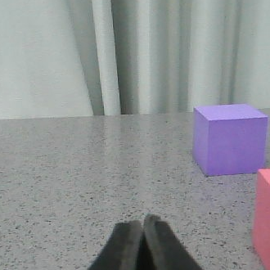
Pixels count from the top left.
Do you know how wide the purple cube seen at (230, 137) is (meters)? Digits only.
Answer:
0.079
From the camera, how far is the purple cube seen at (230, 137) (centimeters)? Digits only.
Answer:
40.0
